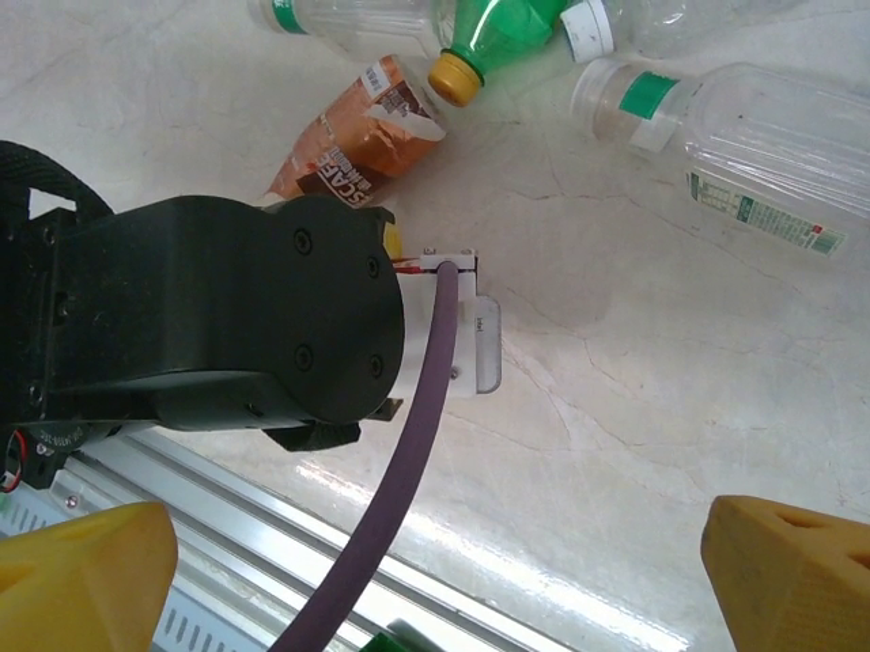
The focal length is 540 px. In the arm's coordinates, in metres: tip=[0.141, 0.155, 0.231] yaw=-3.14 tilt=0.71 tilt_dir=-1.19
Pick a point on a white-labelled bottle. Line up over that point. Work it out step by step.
White-labelled bottle: pixel (768, 148)
Going straight down, the gripper lands at: (555, 461)
Gap right in the picture ≈ 0.104 m
Gap up in the picture ≈ 0.137 m
Picture right, in the arm's axes = (cos(yaw), sin(yaw)) = (cos(-3.14), sin(-3.14)) = (-1.000, -0.002)
Picture up, in the arm's axes = (-sin(yaw), cos(yaw)) = (0.002, -1.000)
Move = gap right * picture right + gap up * picture up = 0.104 * (-1.000, -0.002) + 0.137 * (0.002, -1.000) = (-0.104, -0.137) m
New position = tip + move = (0.141, 0.155) + (-0.104, -0.137) = (0.037, 0.018) m
Length of the move = sqrt((-0.104)^2 + (-0.137)^2) = 0.172 m
Lined up already (within 0.02 m)? 0.172 >= 0.02, so no
